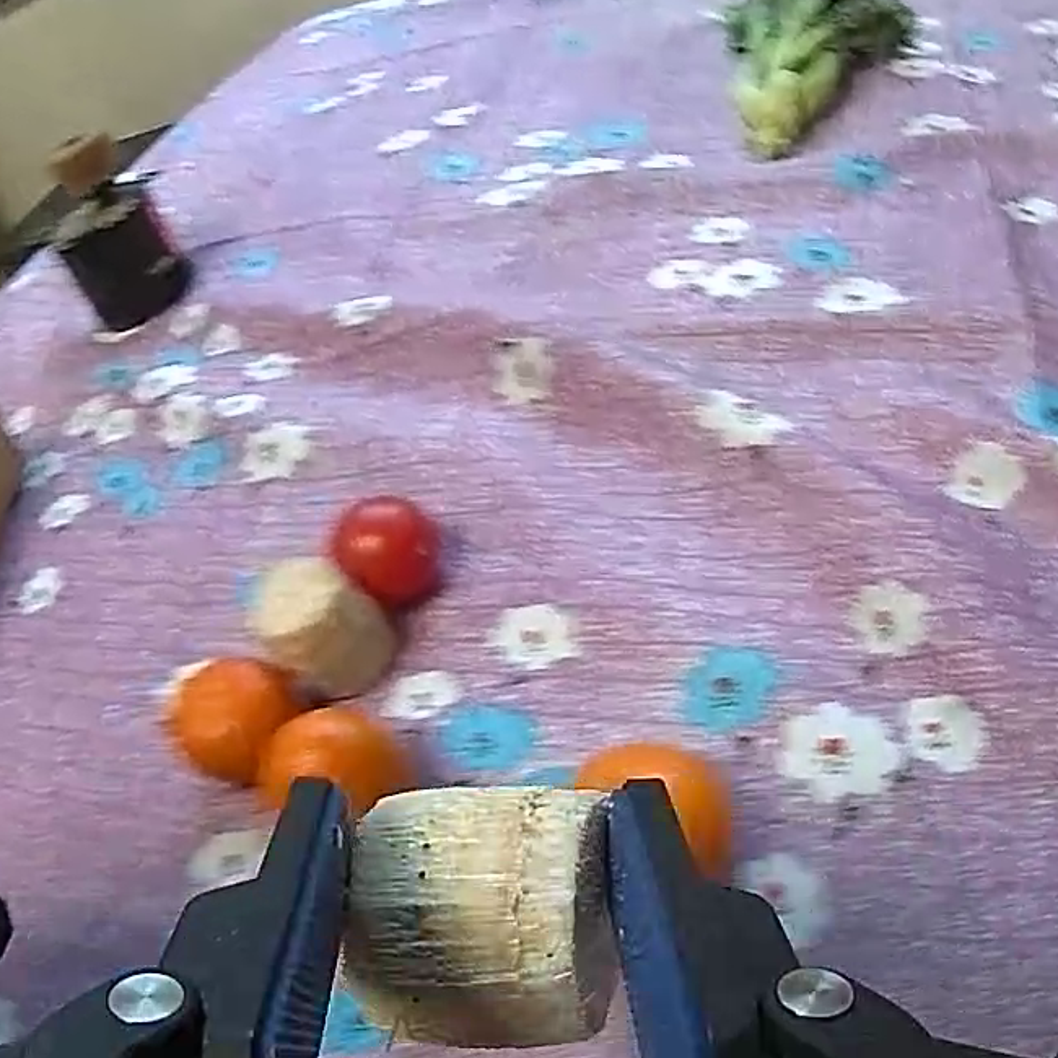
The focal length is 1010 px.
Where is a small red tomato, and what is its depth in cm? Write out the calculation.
Position in the image: (384, 541)
Opposite edges: (348, 507), (433, 592)
Size in the image = sqrt((433 - 348)**2 + (592 - 507)**2) = 120 px
Physical size ~ 3.2 cm
Depth = focal length * physical size / size in the image = 1010 * 3.2 / 120 = 26.9 cm
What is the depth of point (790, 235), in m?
0.331
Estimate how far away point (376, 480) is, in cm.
31.5
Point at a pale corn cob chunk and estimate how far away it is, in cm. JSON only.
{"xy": [476, 894], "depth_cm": 11.3}
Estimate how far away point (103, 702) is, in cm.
29.1
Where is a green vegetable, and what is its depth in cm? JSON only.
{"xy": [791, 41], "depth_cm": 39.4}
